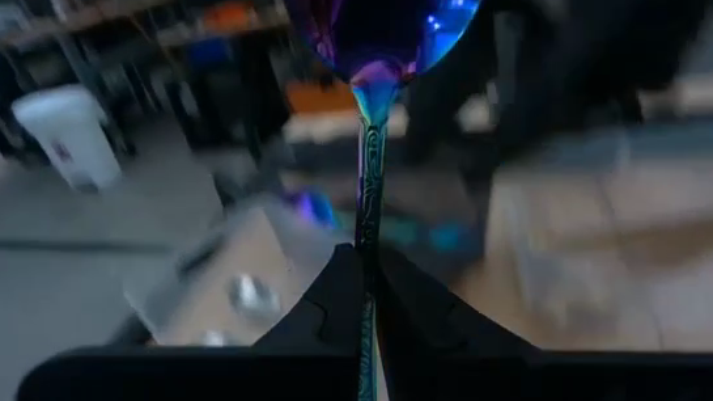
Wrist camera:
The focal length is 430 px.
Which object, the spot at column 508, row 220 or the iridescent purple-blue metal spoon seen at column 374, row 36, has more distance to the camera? The spot at column 508, row 220
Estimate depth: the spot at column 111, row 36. 329.3 cm
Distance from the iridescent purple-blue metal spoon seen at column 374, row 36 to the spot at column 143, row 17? 404.7 cm
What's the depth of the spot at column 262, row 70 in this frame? 281.4 cm
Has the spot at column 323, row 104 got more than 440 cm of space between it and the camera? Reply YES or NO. NO
